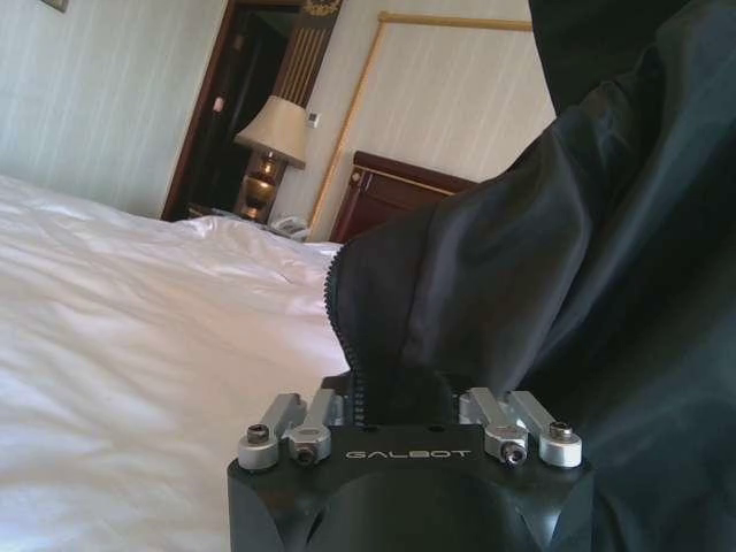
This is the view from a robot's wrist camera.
**Question:** What distance separates the point at (x=273, y=191) from the camera?
A) 2.72 m
B) 7.14 m
C) 1.68 m
D) 4.41 m
**Answer:** A) 2.72 m

**Question:** is the point at (x=220, y=498) further away than 0.74 m from cam
A) Yes
B) No
**Answer:** B) No

**Question:** How far does the point at (x=56, y=38) lie from the point of view of this shot?
A) 1.40 m
B) 2.75 m
**Answer:** B) 2.75 m

**Question:** Compared with the point at (x=523, y=69), is the point at (x=199, y=109) closer to the camera?
A) Yes
B) No
**Answer:** B) No

